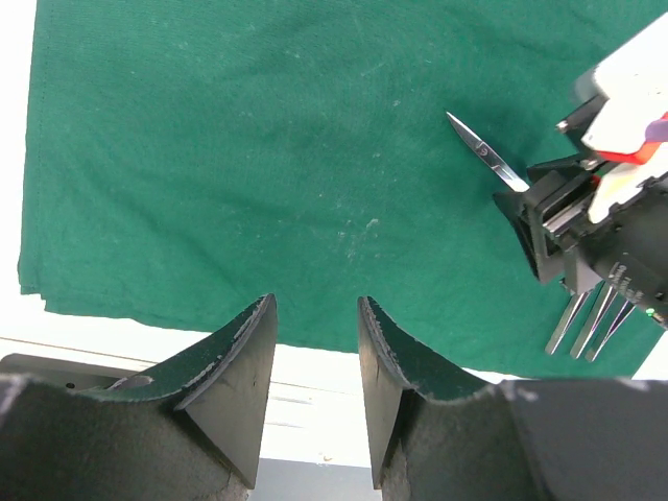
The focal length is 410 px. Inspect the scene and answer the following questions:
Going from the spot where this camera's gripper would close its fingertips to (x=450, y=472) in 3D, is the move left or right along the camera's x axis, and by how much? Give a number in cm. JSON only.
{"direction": "right", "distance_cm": 1.8}

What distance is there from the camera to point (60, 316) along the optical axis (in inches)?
11.50

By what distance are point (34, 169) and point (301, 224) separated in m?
0.171

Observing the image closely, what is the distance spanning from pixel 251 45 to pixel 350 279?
0.180 meters

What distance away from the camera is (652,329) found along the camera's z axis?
17.19 inches

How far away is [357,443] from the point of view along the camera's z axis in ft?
1.358

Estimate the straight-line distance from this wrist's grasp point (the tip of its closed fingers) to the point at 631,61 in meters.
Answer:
0.146

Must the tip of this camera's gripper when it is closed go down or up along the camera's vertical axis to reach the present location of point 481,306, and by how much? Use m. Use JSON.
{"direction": "down", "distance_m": 0.029}

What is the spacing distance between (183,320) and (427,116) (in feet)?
0.770

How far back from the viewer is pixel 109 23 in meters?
0.228

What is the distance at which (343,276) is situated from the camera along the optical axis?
1.074 feet

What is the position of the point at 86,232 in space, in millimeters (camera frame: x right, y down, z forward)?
(-162, -15, 269)

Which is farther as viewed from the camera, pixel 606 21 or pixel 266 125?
pixel 606 21

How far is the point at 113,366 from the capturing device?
0.320 meters

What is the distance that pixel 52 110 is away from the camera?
23.8 cm

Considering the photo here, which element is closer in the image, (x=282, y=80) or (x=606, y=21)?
(x=282, y=80)

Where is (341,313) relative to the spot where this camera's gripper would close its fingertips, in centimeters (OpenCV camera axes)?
(1.3, 3.1, 19.2)

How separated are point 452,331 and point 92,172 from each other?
0.312 meters

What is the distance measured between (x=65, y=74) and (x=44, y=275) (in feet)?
0.429

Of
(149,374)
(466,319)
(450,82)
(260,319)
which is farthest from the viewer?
(466,319)

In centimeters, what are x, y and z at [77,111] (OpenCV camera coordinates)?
(-15.1, -8.6, 24.1)

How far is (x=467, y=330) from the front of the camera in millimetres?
378

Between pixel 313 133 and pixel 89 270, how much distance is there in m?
0.180

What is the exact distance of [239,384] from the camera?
0.294 ft

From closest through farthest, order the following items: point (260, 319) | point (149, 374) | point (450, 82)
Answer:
1. point (149, 374)
2. point (260, 319)
3. point (450, 82)

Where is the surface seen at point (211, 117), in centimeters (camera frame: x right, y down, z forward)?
(-7.6, -8.7, 25.9)
